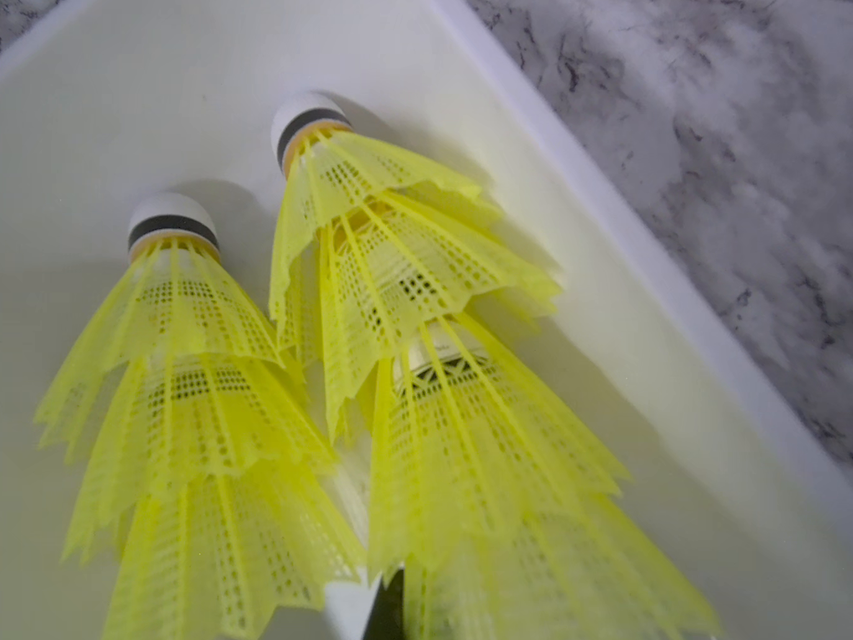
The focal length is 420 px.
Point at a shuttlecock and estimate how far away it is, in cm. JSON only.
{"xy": [384, 256], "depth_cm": 9.5}
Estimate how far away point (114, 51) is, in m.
0.11
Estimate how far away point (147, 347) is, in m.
0.10
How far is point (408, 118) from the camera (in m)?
0.11
